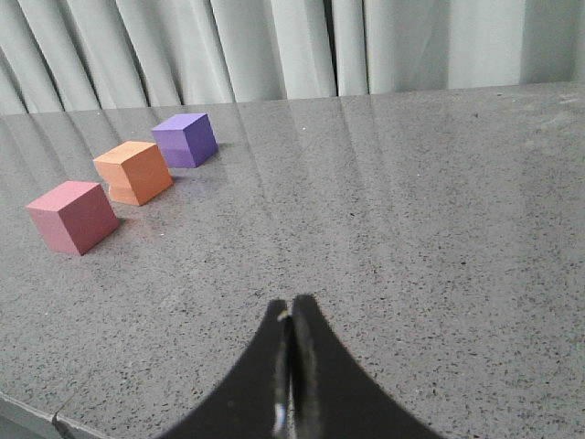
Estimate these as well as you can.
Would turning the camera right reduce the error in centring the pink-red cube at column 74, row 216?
No.
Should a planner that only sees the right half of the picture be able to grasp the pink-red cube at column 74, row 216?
No.
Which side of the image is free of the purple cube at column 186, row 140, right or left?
Right.
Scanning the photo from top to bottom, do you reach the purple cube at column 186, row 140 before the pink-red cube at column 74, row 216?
Yes.
